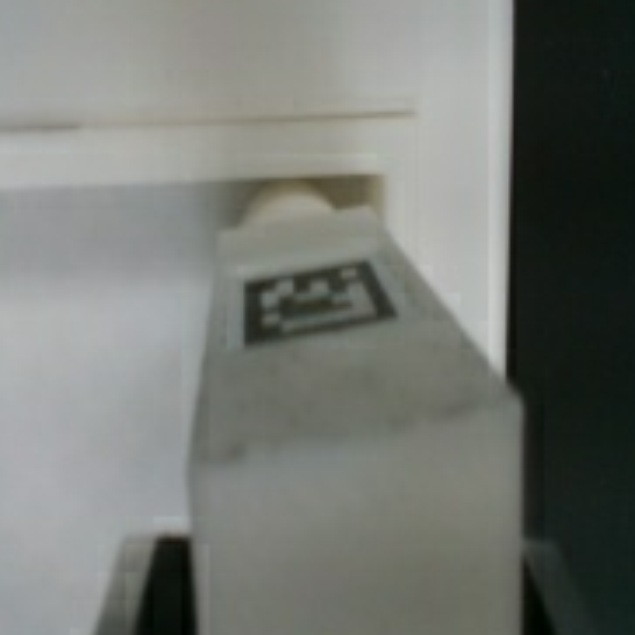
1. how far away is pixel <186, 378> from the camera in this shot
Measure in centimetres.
That's 14 centimeters.
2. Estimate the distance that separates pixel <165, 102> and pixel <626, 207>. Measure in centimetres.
That's roughly 12 centimeters.
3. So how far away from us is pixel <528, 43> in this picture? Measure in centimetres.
Maybe 14 centimeters.
